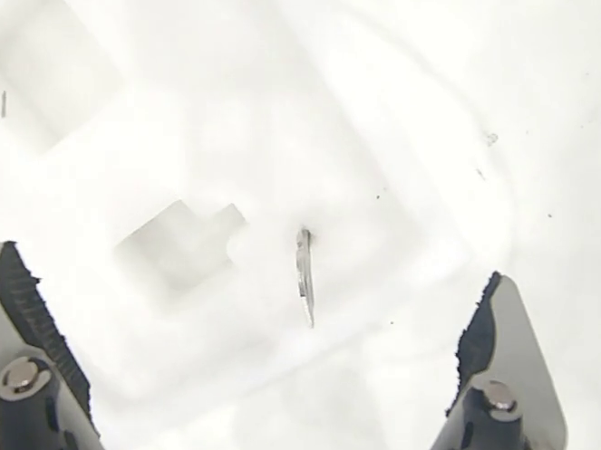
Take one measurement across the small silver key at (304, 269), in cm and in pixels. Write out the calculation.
Actual size ≈ 3.3 cm
Opposite edges: (303, 227), (306, 308)
Apparent size = √((306 − 303)² + (308 − 227)²) = 81 px
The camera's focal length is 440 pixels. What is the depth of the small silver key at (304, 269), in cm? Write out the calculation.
Distance from the camera = focal length × actual size / apparent size = 440 × 3.3 / 81 = 17.9 cm
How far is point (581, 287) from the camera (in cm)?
21.7
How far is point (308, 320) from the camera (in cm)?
17.8
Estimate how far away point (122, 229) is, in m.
0.175
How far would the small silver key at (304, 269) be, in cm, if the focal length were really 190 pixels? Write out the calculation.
Distance from the camera = focal length × actual size / apparent size = 190 × 3.3 / 81 = 7.7 cm
